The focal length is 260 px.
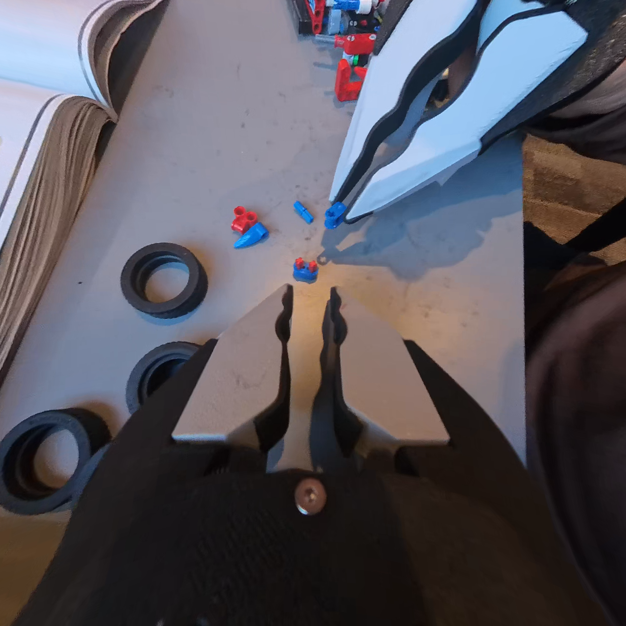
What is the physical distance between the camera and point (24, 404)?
0.136 m

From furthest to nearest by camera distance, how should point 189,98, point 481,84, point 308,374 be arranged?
point 189,98 → point 308,374 → point 481,84

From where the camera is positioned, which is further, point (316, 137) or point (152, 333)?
point (316, 137)

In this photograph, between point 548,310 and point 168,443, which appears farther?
point 548,310

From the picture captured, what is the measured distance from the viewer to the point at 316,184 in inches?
7.26

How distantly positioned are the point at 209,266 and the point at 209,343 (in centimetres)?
8.5

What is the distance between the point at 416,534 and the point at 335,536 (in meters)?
0.014

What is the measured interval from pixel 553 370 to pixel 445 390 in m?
0.153

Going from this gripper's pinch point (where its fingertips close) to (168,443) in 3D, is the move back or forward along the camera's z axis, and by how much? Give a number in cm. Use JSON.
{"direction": "back", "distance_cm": 9.0}

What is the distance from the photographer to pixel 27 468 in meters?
0.125

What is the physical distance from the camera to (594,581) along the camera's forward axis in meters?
0.132

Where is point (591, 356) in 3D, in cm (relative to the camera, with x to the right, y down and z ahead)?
(16.7, 2.6, 15.8)

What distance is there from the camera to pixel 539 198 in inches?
41.19

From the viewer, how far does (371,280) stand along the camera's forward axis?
167 millimetres

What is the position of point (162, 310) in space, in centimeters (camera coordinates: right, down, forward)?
(-8.0, -0.1, 13.9)

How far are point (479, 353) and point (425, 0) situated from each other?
170 mm

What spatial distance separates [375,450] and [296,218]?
0.152 m

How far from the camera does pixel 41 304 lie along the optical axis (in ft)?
0.491

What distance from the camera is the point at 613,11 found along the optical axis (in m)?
0.087

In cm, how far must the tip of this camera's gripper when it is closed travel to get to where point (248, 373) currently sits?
8.1

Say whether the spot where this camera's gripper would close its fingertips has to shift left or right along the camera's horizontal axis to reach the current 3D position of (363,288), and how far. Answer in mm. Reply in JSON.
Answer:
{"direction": "right", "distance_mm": 32}

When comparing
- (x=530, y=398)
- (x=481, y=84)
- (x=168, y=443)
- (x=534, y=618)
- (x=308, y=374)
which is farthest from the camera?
(x=530, y=398)

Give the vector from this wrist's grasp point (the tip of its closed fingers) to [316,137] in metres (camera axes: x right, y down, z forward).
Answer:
(0.003, -0.116, 0.043)

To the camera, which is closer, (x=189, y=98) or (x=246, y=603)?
(x=246, y=603)

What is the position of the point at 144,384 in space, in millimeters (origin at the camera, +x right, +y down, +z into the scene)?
(-80, 34, 124)

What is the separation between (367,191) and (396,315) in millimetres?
74

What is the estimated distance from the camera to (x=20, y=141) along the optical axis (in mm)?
139
